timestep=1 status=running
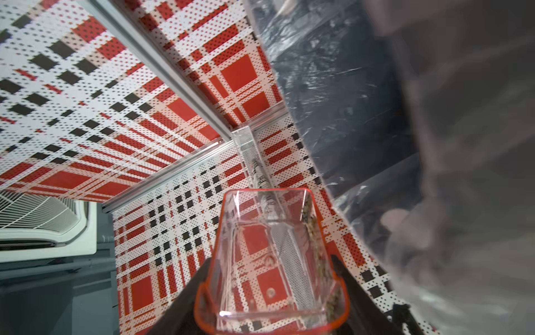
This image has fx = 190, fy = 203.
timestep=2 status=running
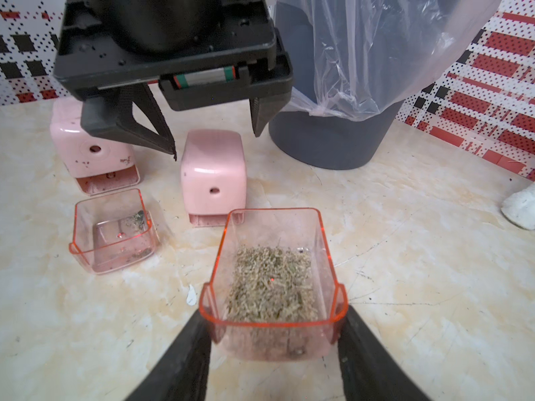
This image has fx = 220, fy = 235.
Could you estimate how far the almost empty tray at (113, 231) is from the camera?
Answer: 22.2 cm
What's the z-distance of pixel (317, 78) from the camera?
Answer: 24.1 cm
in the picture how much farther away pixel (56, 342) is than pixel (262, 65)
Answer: 2.7 cm
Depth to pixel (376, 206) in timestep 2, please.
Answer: 29.9 cm
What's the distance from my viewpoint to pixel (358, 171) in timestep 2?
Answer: 35.2 cm
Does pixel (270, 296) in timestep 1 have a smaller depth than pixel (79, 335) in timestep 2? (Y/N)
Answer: Y
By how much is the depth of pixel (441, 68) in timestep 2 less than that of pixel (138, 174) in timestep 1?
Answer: 36.6 cm
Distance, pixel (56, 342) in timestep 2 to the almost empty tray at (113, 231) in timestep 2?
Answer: 9.0 cm
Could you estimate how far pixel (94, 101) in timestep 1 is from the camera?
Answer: 35.4 cm
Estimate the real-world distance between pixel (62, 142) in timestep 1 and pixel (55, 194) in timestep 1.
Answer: 23.2 cm
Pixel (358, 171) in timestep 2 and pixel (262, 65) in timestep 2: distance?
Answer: 26.8 cm
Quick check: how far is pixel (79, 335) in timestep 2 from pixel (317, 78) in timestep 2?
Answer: 29.4 cm
